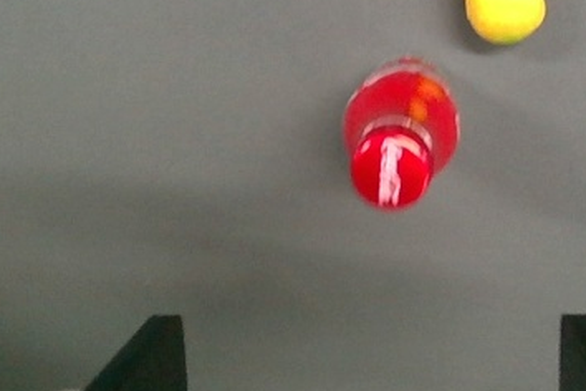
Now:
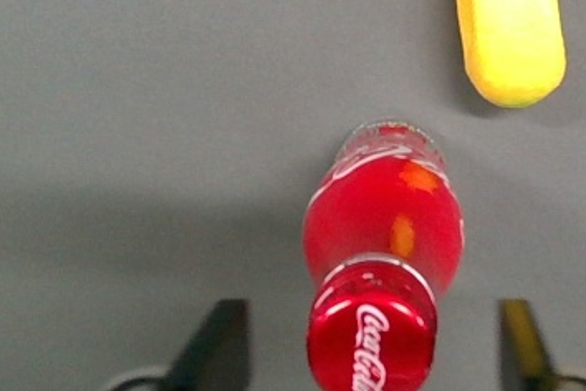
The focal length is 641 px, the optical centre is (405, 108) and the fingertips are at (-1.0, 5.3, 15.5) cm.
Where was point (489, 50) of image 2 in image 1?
out of view
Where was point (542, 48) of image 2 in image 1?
out of view
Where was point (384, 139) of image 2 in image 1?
[400, 62]
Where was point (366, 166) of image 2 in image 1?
[389, 77]
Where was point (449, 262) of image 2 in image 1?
[450, 144]
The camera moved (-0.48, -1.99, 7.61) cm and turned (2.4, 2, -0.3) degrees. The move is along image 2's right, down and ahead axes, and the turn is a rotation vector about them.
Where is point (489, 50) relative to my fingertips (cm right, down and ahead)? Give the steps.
Same point in image 1: out of view, so can't triangulate
Estimated depth ~ 25.9 cm
Right of the camera = (x - centre x) * depth / focal length = (489 - 405) * 25.9 / 641 = 3.4 cm
Down from the camera = (y - centre y) * depth / focal length = (50 - 108) * 25.9 / 641 = -2.3 cm
Offset = (right, down, depth) - fingertips = (3.4, -2.3, 25.9) - (-1.0, 5.3, 15.5) = (4.4, -7.6, 10.4) cm
Between the fingers? no
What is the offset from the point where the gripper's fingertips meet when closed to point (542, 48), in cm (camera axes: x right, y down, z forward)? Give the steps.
Same point in image 1: out of view, so can't triangulate
Estimated depth ~ 25.8 cm
Right of the camera = (x - centre x) * depth / focal length = (542 - 405) * 25.8 / 641 = 5.5 cm
Down from the camera = (y - centre y) * depth / focal length = (48 - 108) * 25.8 / 641 = -2.4 cm
Offset = (right, down, depth) - fingertips = (5.5, -2.4, 25.8) - (-1.0, 5.3, 15.5) = (6.5, -7.7, 10.3) cm
Between the fingers? no
